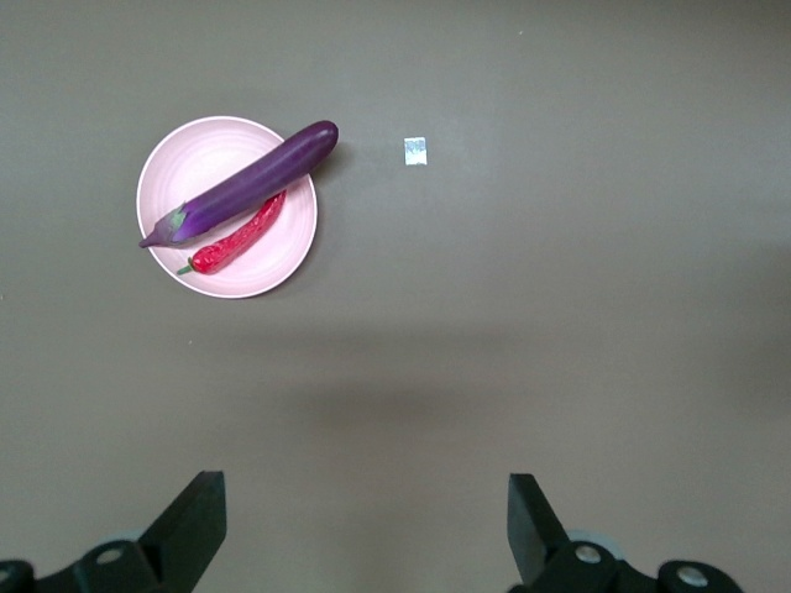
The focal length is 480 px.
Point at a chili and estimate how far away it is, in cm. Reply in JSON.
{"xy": [241, 241], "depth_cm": 53.7}
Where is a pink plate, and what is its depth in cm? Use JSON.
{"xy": [199, 162], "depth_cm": 54.2}
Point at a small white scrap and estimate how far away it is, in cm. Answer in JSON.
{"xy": [417, 148], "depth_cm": 54.9}
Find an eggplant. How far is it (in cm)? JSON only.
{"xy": [241, 185], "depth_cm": 49.4}
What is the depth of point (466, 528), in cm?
61.8
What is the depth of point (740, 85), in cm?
54.5
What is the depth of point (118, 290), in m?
0.565
